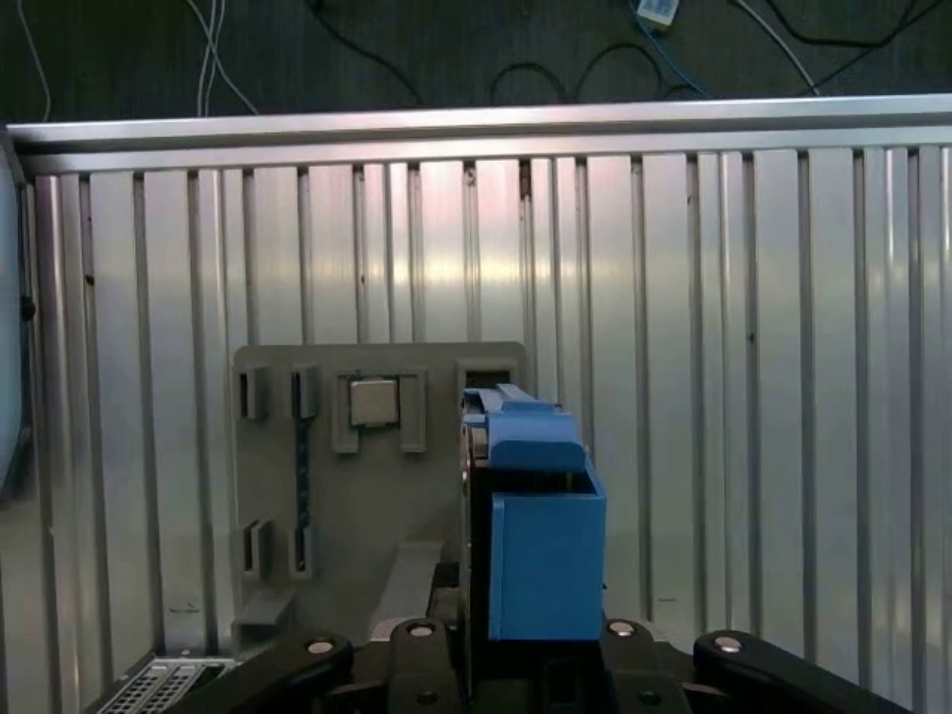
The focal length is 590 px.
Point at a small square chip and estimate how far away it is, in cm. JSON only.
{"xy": [372, 402], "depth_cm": 40.8}
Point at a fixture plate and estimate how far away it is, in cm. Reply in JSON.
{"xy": [274, 491], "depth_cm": 41.8}
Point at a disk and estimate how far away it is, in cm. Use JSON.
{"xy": [539, 537], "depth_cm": 10.4}
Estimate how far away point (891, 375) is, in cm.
42.5
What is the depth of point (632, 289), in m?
0.425
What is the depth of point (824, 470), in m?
0.426
